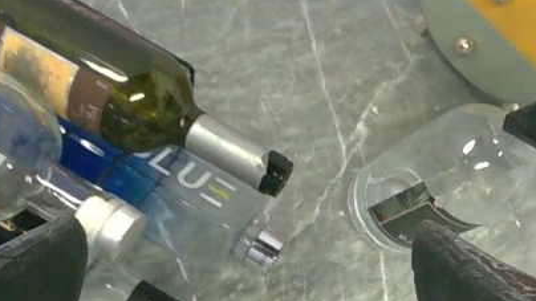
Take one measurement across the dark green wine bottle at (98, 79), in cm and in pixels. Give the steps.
Real size ≈ 7.5 cm
Edges: (74, 123), (127, 28)
Size in the image = √((127 - 74)² + (123 - 28)²) = 109 px
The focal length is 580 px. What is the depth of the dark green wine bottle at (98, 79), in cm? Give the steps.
Depth = focal length · real size / size in the image = 580 · 7.5 / 109 = 39.9 cm
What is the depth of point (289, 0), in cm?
70.3
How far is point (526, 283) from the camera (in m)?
0.101
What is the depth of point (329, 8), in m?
0.710
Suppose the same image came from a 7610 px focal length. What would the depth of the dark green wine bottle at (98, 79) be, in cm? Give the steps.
Depth = focal length · real size / size in the image = 7610 · 7.5 / 109 = 523.6 cm
